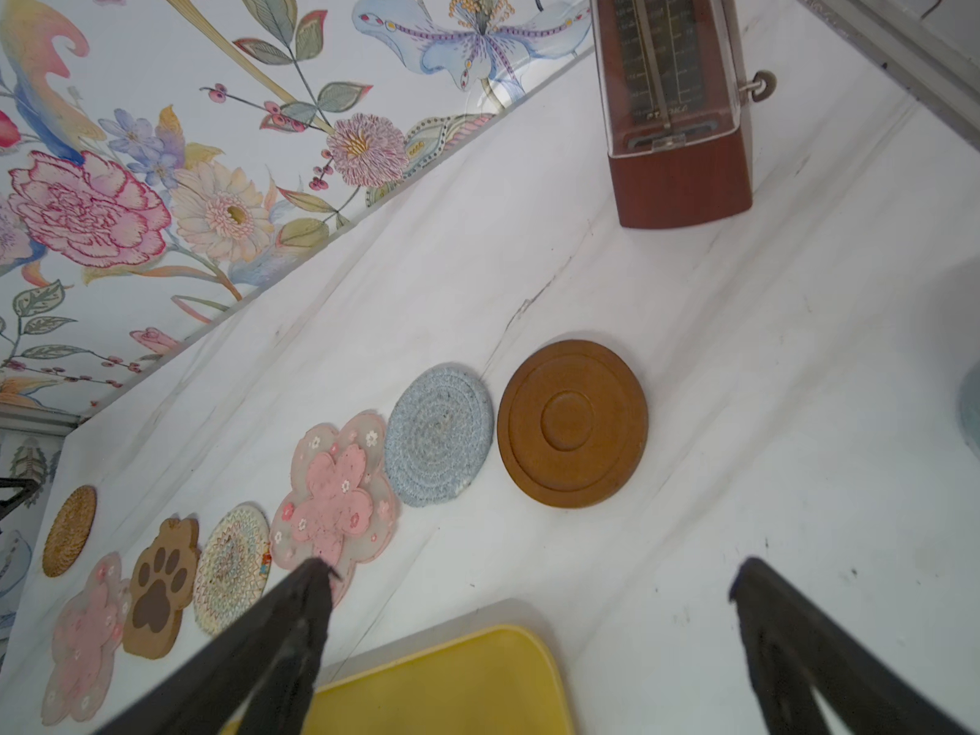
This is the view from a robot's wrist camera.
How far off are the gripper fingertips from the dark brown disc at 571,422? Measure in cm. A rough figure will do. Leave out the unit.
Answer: 19
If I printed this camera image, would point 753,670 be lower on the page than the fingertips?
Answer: Yes.
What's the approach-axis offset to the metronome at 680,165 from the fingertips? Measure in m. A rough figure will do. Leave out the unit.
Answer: 0.22
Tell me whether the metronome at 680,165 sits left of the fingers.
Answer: No.
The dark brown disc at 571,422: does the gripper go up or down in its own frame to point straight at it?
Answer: down
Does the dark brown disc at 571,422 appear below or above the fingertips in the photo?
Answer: Above.
